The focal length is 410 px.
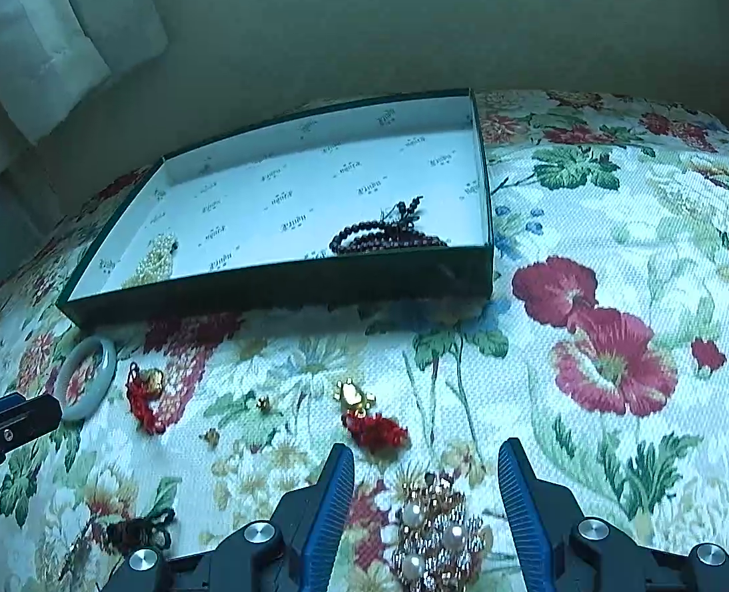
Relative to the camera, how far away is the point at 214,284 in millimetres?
225

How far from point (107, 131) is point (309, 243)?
0.542 meters

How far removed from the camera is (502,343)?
0.185m

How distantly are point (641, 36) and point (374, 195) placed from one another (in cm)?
45.4

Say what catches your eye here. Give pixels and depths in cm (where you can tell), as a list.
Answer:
- floral bedspread (721, 280): 17.4 cm
- pearl-and-rhinestone brooch (438, 545): 12.1 cm
- dark bead strand (384, 234)

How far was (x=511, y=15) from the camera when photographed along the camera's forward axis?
0.400 meters

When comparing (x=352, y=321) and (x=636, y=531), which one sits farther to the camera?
(x=352, y=321)

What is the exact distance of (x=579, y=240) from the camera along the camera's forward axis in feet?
0.713

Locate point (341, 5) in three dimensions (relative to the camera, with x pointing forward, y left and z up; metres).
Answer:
(0.419, 0.044, 0.366)

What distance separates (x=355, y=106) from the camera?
34.6 cm

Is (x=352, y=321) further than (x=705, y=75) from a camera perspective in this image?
No

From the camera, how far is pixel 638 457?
0.430 ft

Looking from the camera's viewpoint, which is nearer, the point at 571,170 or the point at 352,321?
the point at 352,321

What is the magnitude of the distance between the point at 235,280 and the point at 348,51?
392 millimetres

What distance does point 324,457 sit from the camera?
0.557 feet

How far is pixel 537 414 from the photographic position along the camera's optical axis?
0.157 metres

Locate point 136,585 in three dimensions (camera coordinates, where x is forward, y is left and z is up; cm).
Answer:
(5.5, 4.8, -5.3)

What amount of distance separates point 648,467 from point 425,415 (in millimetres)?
101
